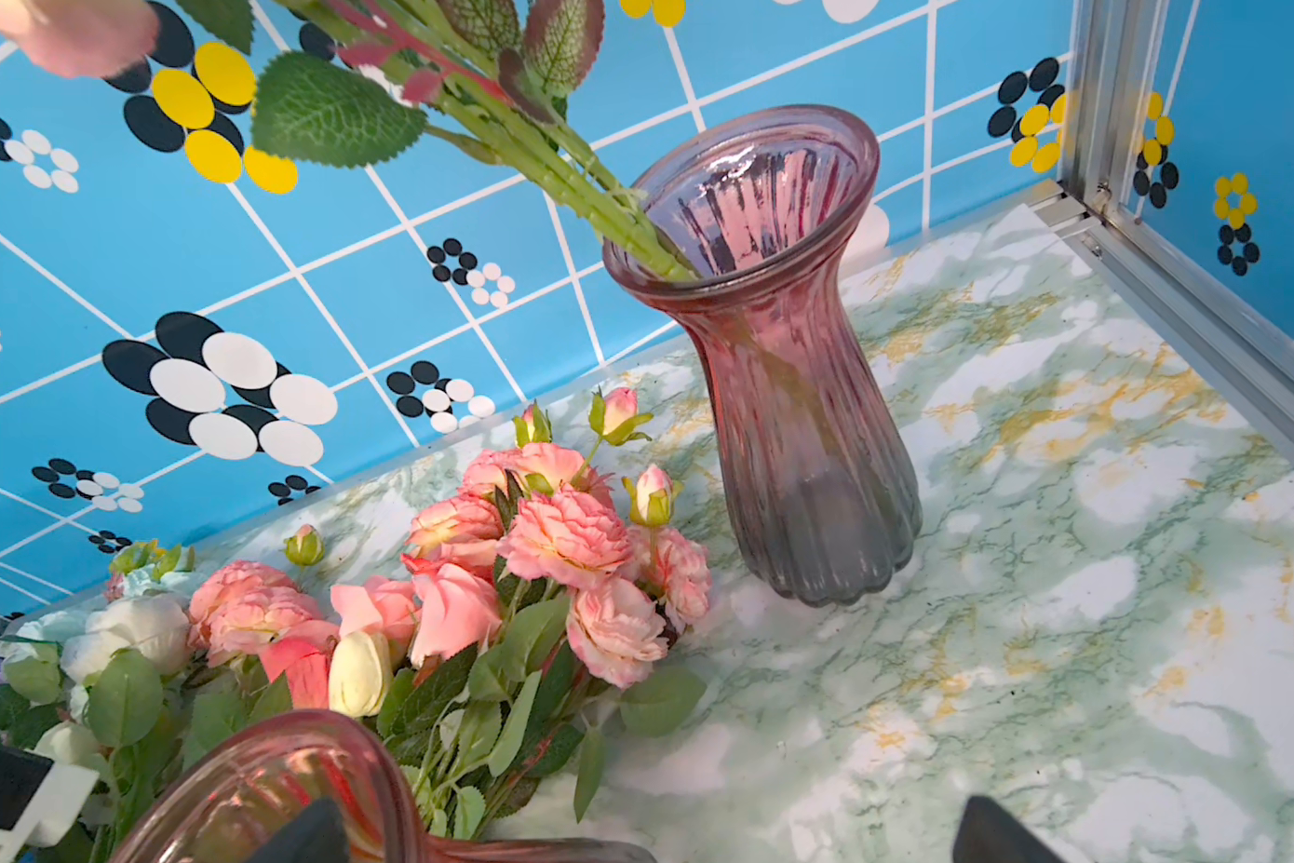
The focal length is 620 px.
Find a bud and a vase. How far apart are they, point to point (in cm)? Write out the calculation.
Bud: pixel (303, 549), depth ≈ 51.8 cm
Vase: pixel (757, 196), depth ≈ 24.4 cm
Difference in the image plane ≈ 35.9 cm
Depth difference = 51.8 - 24.4 = 27.4 cm
Distance = √(difference in the image plane² + depth difference²) = √(35.9² + 27.4²) = 45.2 cm
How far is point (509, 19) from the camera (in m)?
0.154
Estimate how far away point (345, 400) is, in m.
0.586
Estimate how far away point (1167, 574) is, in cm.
29.6
